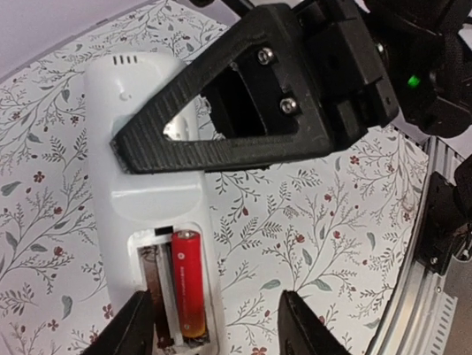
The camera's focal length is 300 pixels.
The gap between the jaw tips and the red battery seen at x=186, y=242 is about 2.5 cm.
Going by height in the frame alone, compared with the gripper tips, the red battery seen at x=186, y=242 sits higher.
